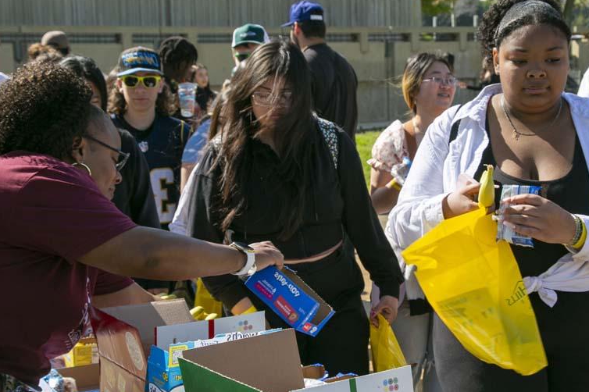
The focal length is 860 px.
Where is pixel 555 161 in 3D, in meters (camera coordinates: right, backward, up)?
(0.82, -2.64, 0.11)

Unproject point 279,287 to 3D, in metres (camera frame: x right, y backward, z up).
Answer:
(-0.05, -2.79, -0.30)

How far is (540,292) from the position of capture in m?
2.59

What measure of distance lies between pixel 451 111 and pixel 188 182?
115 cm

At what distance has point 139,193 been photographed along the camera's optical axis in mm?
4080

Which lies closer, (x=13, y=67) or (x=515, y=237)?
(x=515, y=237)

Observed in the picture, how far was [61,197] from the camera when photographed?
213 centimetres

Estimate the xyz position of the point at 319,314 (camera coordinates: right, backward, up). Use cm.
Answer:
(8, -289, -40)

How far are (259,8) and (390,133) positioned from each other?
894 inches

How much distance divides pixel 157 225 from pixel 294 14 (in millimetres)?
2810

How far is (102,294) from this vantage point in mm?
2920

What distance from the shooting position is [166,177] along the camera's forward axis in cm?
497

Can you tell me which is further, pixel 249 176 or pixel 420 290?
pixel 420 290

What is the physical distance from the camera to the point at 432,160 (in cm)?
285

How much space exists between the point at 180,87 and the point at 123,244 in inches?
161

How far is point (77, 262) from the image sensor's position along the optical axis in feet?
7.70

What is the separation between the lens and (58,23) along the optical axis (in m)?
24.2

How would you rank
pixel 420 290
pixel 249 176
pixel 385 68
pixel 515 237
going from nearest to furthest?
pixel 515 237
pixel 249 176
pixel 420 290
pixel 385 68

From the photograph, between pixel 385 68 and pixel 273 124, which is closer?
pixel 273 124

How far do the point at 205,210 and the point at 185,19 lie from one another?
2326 cm

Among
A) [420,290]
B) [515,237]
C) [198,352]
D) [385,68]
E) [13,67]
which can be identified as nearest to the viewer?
[198,352]

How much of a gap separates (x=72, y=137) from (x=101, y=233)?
0.36 m

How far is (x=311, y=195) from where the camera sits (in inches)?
129
